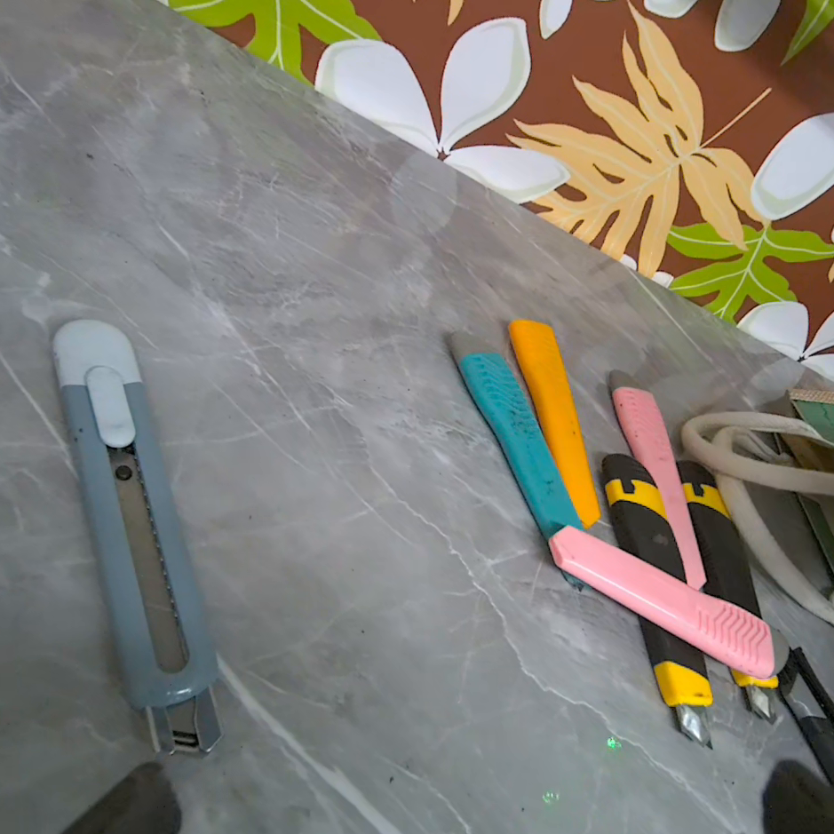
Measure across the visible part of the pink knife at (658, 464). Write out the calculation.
True size ~ 14.9 cm
Edge pixels: (620, 372), (705, 574)
Apparent size = sqrt((705 - 620)**2 + (574 - 372)**2) = 219 px
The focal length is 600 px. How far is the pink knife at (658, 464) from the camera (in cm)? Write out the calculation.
Depth = focal length * true size / apparent size = 600 * 14.9 / 219 = 40.8 cm
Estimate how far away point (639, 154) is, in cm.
53.6
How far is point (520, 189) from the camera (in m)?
0.556
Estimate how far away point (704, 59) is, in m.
0.480
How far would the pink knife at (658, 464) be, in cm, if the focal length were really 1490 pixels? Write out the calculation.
Depth = focal length * true size / apparent size = 1490 * 14.9 / 219 = 101.4 cm
